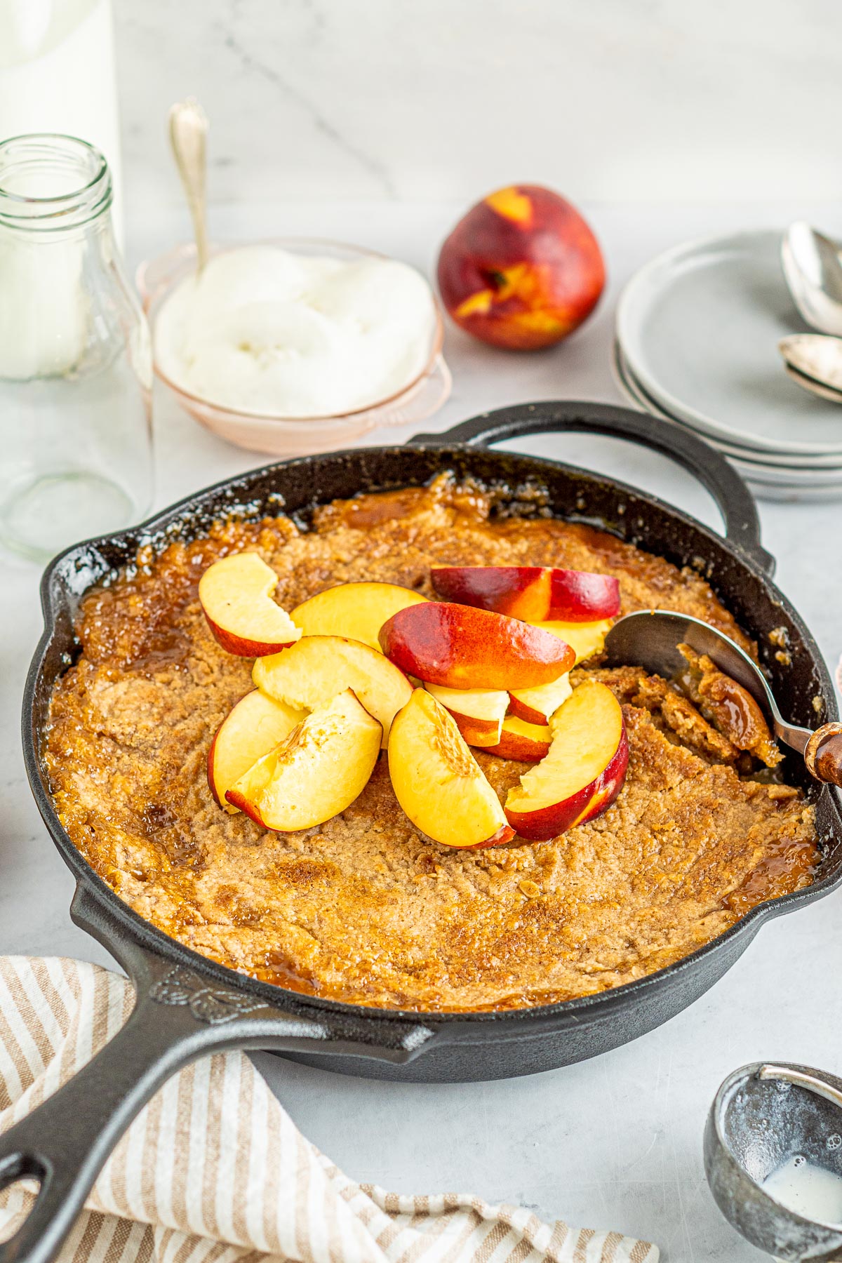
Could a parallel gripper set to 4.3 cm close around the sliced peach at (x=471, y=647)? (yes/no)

yes

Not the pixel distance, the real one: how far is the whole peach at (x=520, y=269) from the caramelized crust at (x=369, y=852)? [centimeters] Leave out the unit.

30.2

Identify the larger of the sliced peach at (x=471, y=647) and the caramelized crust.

caramelized crust

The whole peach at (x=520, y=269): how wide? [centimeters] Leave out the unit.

7.1

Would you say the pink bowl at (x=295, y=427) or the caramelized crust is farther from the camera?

pink bowl

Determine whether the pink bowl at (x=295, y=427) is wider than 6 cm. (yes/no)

yes

